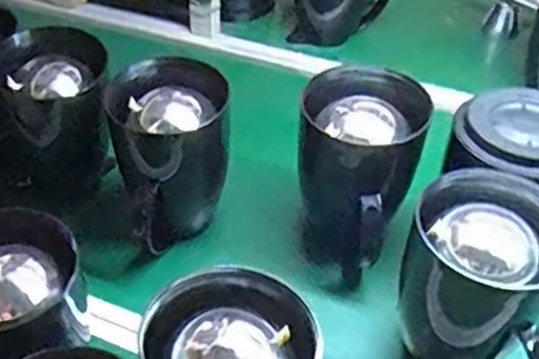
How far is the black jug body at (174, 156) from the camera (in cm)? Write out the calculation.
Edges: (155, 57), (194, 237)
True size: about 20.5 cm
Size in the image = sqrt((194 - 155)^2 + (237 - 57)^2) = 184 px
Focal length: about 680 px
Depth = focal length * true size / size in the image = 680 * 20.5 / 184 = 75.8 cm
